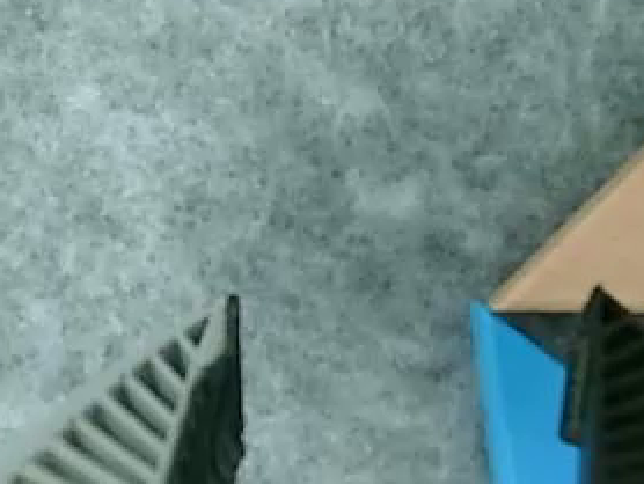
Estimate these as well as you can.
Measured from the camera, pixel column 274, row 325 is 140 mm away.
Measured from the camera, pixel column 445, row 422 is 141 mm away.
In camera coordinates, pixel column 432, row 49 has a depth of 135 mm.
